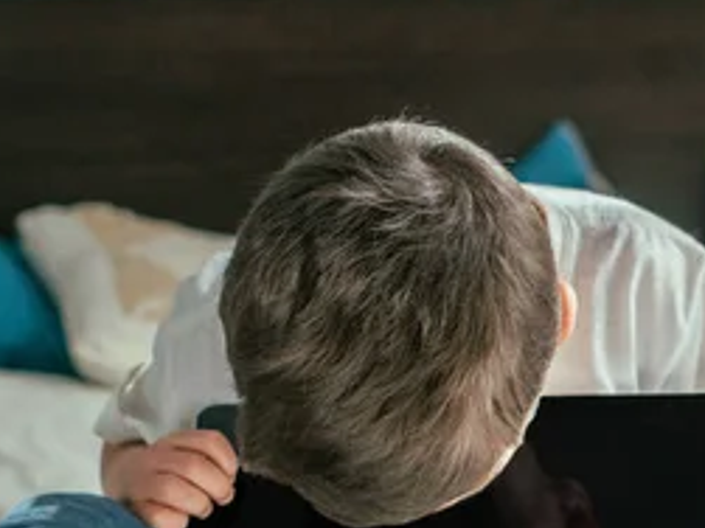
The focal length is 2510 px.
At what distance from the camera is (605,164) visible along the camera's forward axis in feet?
10.2

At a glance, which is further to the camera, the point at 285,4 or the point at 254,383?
the point at 285,4

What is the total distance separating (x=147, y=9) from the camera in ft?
10.3

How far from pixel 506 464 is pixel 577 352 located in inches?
8.8

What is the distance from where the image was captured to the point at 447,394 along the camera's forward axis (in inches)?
48.7

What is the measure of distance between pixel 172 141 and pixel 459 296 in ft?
6.29

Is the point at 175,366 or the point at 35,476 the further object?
the point at 35,476

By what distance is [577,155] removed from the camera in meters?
2.99

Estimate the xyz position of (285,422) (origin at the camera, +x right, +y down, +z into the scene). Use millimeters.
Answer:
(-34, 80, 1262)

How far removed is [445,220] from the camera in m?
1.26

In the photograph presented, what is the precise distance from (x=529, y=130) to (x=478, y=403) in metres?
1.87

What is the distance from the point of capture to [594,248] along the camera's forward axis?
1.64 metres

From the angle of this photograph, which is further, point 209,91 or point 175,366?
point 209,91

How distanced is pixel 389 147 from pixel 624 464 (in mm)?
253

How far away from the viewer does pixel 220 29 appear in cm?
314

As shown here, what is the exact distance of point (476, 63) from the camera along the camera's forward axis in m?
3.11

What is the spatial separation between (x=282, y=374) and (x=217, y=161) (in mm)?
1892

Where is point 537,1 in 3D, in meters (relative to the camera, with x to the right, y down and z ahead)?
(0.23, -0.33, 3.13)

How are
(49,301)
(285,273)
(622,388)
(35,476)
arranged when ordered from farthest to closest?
(49,301)
(35,476)
(622,388)
(285,273)

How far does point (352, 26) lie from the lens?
10.3ft

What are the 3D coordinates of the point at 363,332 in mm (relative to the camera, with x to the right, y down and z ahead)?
(5, 34, 1222)

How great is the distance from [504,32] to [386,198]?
1.89 m

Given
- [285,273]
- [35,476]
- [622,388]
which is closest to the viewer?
[285,273]
